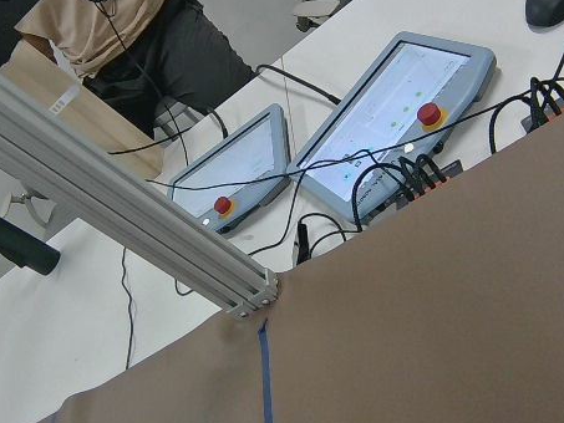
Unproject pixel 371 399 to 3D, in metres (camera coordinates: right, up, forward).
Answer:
(0.078, -0.163, 0.507)

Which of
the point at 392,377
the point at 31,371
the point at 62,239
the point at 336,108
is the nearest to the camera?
the point at 392,377

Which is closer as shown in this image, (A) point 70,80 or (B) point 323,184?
(B) point 323,184

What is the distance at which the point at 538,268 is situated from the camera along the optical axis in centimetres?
47.1

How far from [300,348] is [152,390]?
232 millimetres

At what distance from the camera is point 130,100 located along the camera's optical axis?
155.8cm

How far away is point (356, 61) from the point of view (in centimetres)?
101.7

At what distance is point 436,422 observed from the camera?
1.504ft

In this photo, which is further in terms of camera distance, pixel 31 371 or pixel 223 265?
pixel 31 371

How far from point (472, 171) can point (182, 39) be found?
3.675ft

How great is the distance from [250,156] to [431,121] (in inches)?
14.95

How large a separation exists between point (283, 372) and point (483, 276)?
22.3 centimetres

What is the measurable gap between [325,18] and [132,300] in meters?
0.88

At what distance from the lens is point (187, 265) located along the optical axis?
600 mm

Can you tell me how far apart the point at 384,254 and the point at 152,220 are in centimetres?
23.4

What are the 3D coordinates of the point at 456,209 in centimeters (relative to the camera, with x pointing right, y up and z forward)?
(16.8, 0.2, 55.8)

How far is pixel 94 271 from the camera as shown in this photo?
126.6 centimetres

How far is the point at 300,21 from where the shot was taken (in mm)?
1640

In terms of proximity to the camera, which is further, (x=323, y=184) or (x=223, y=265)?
(x=323, y=184)

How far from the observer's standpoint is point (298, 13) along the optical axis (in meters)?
1.59

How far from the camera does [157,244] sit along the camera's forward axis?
0.57m

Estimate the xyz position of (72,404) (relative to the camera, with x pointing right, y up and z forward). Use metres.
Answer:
(-0.291, -0.269, 0.807)

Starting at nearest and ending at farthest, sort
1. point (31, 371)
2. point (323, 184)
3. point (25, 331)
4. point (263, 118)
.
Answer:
point (323, 184) → point (263, 118) → point (31, 371) → point (25, 331)
